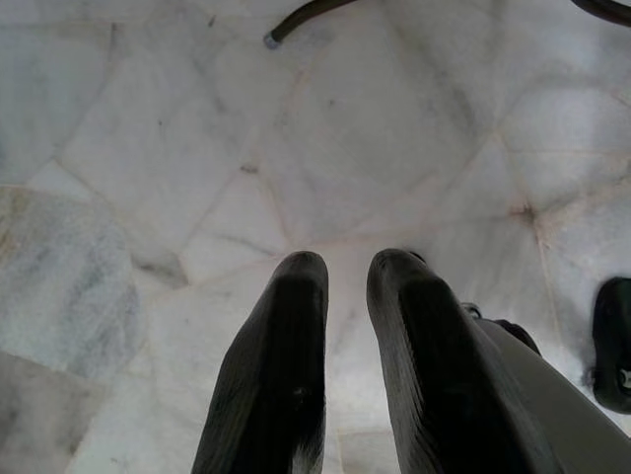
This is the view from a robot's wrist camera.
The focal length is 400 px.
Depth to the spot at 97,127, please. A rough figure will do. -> 817 millimetres
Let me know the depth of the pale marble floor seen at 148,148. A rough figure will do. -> 771 millimetres
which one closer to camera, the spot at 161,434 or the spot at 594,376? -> the spot at 594,376
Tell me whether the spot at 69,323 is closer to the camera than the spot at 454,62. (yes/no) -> no
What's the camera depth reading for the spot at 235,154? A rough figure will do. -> 728 millimetres
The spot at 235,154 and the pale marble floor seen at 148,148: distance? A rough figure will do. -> 185 millimetres
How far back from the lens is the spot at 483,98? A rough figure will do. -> 662 millimetres
